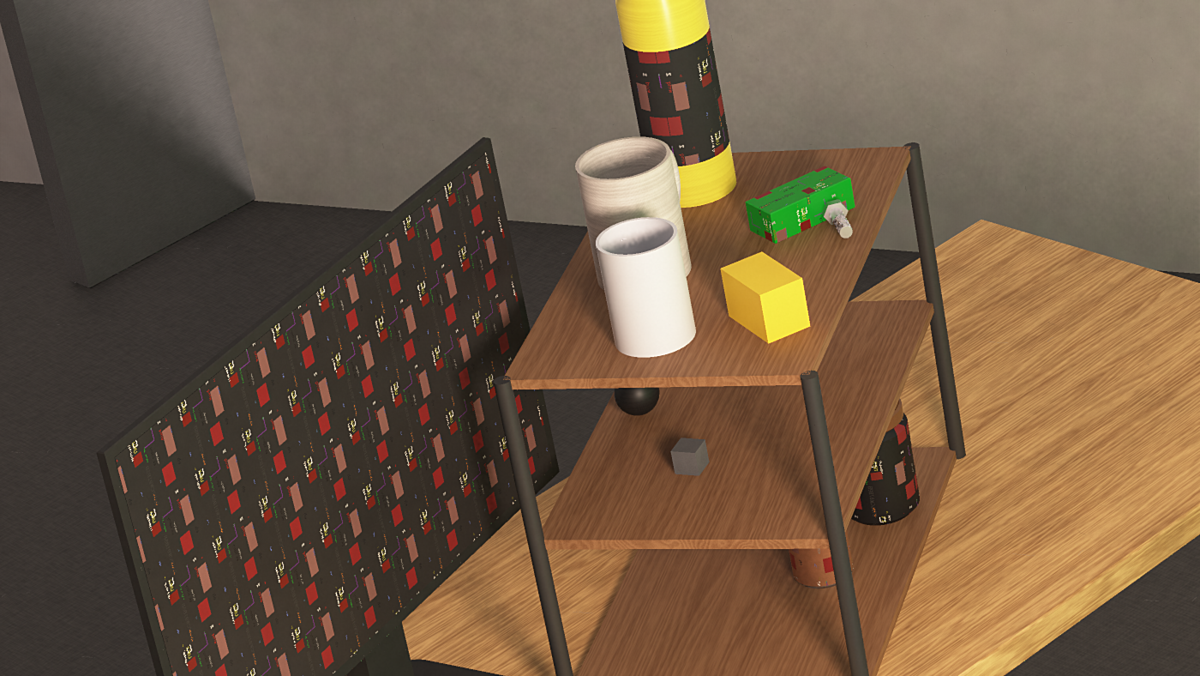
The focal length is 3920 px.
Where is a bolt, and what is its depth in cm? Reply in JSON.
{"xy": [837, 217], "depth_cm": 331.6}
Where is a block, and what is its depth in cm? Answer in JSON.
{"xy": [765, 297], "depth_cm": 315.5}
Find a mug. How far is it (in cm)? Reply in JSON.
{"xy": [645, 286], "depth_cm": 315.6}
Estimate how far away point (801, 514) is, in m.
3.229
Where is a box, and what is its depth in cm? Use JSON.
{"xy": [797, 204], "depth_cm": 332.4}
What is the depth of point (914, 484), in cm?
348.8
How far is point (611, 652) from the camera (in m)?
3.384
